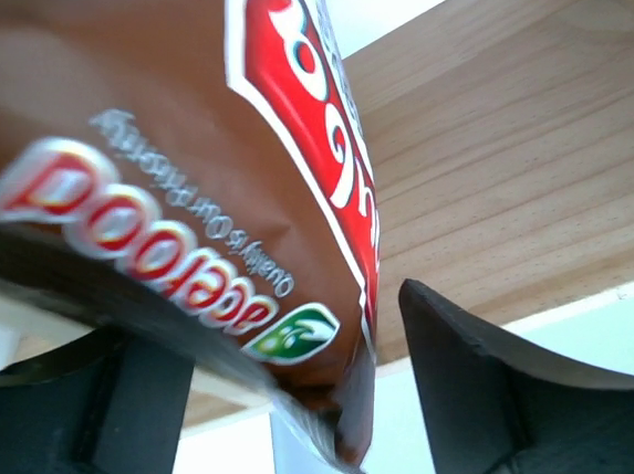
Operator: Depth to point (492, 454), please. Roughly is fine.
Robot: Looks like 8cm.
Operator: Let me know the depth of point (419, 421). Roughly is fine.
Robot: Looks like 53cm.
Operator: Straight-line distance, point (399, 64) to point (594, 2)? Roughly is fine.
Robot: It's about 10cm.
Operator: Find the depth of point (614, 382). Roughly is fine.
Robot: The camera is 6cm from point (614, 382).
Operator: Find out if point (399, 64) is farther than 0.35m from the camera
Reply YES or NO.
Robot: NO.
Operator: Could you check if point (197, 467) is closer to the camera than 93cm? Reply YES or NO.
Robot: YES.
